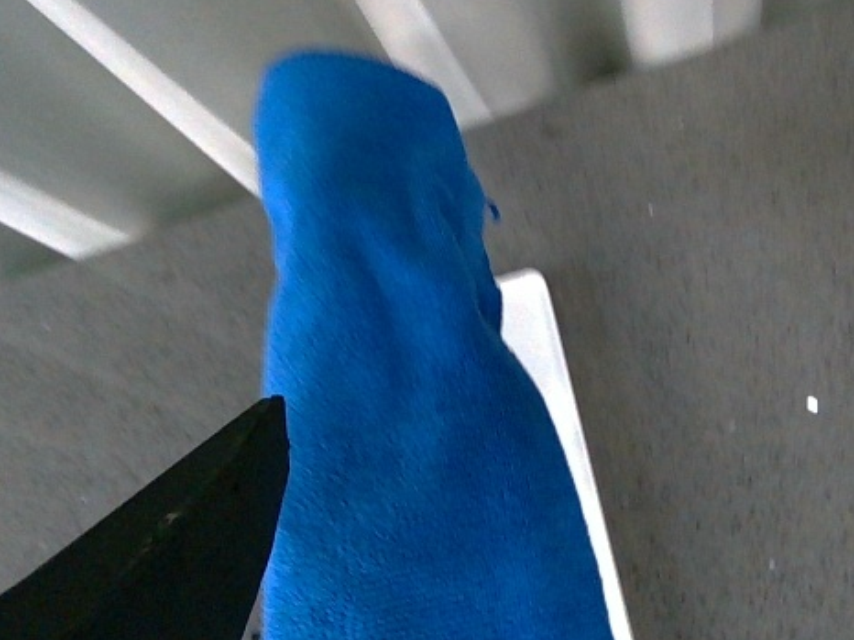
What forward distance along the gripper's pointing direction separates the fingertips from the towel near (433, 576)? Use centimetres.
approx. 6.8 centimetres
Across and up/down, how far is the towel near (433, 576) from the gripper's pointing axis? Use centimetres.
3.2 centimetres left / 12.0 centimetres down
